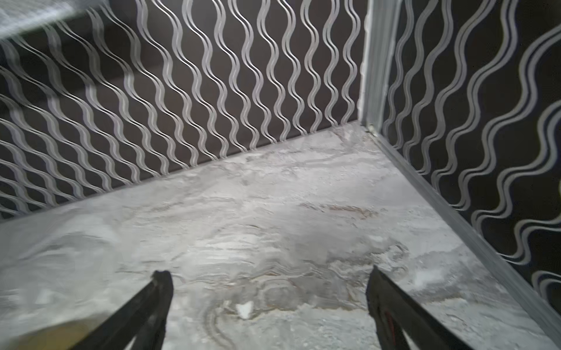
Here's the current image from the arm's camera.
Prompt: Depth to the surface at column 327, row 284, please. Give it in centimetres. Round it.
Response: 26 cm

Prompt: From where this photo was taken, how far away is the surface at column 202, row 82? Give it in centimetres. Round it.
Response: 42 cm

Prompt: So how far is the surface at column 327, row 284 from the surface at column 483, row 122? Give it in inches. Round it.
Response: 11 in

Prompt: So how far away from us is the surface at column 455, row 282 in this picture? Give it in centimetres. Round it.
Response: 23 cm

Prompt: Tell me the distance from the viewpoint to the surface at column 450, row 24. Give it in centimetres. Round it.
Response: 26 cm

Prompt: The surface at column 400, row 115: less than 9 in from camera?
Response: no

